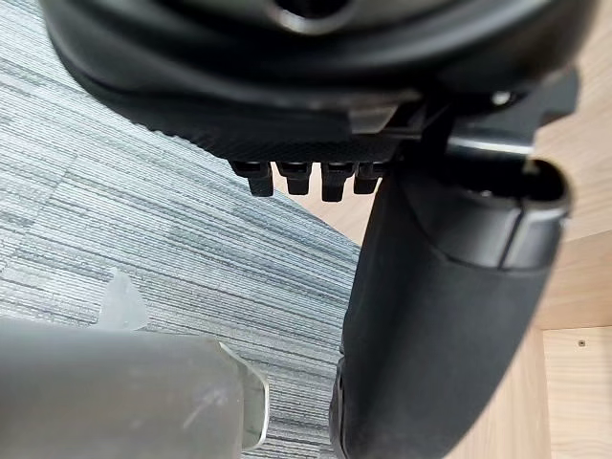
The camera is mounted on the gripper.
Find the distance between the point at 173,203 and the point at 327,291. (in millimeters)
About 306 millimeters
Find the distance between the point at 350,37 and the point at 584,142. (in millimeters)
About 321 millimeters
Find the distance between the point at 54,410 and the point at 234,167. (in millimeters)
About 119 millimeters
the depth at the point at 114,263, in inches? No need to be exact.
About 16 inches
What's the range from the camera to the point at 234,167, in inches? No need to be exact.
About 4 inches
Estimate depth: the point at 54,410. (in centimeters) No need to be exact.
About 11 centimeters
